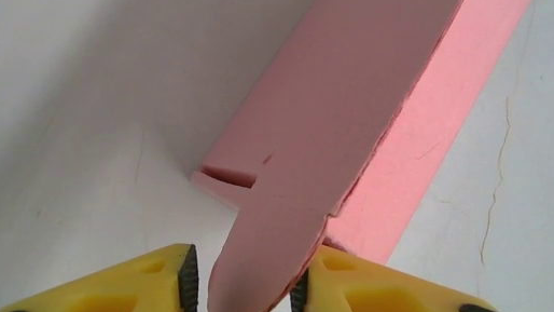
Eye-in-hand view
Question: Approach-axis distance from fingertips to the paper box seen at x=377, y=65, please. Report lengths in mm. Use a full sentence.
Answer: The forward distance from the fingertips along the gripper's pointing direction to the paper box seen at x=377, y=65 is 32 millimeters.

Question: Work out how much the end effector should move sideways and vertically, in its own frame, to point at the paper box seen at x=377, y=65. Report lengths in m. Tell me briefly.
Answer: Move 0.033 meters to the right and 0.035 meters up.

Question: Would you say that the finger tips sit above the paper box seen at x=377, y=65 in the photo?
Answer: No.

